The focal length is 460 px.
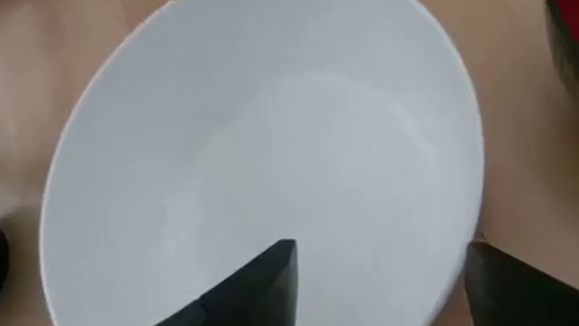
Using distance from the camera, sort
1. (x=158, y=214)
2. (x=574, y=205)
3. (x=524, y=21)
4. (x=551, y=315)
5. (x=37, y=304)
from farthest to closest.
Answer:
1. (x=37, y=304)
2. (x=158, y=214)
3. (x=524, y=21)
4. (x=574, y=205)
5. (x=551, y=315)

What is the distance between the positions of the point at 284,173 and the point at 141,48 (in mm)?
79

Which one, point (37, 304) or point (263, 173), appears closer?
point (263, 173)

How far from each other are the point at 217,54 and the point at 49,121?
148 millimetres

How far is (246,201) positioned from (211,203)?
19mm

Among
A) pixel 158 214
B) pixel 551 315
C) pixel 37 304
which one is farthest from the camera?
pixel 37 304

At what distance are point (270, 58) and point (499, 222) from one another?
12.0 cm

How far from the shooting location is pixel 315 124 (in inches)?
8.33

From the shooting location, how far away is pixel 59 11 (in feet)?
1.09

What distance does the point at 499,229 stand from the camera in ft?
0.53

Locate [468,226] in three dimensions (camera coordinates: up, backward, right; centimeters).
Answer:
(-1.7, -11.7, 4.9)

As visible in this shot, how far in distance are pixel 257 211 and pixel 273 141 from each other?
3.4 cm

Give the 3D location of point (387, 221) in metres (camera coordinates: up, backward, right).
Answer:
(-0.024, -0.181, 0.040)

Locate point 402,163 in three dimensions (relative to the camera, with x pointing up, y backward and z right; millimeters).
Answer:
(0, -186, 48)

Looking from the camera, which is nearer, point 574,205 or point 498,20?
point 574,205

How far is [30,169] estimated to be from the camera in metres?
0.29

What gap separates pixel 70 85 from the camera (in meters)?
0.30

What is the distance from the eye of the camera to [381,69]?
0.595ft

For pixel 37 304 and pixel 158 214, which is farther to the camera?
pixel 37 304

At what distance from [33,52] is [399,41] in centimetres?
27.4

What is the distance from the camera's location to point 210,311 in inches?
2.78

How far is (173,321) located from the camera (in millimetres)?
69

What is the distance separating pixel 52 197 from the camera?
7.21 inches
